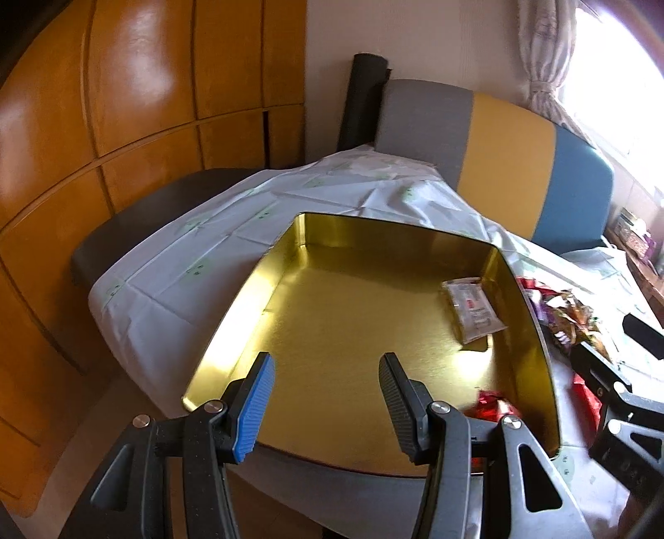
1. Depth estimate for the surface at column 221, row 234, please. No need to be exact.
380mm.
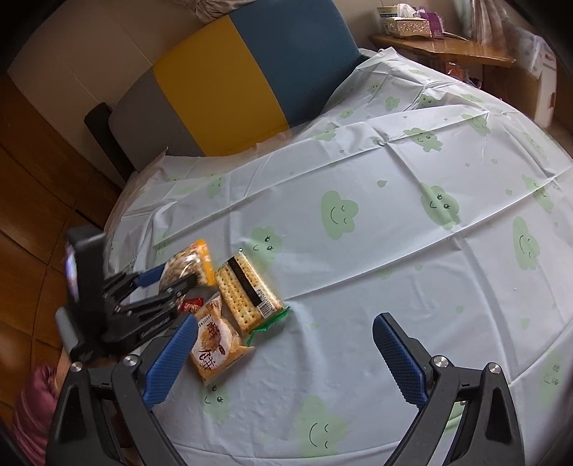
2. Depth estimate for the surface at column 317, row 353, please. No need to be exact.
182mm.
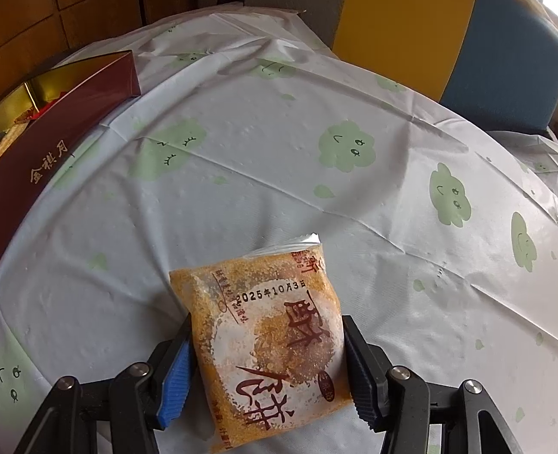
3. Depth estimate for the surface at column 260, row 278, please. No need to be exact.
104mm.
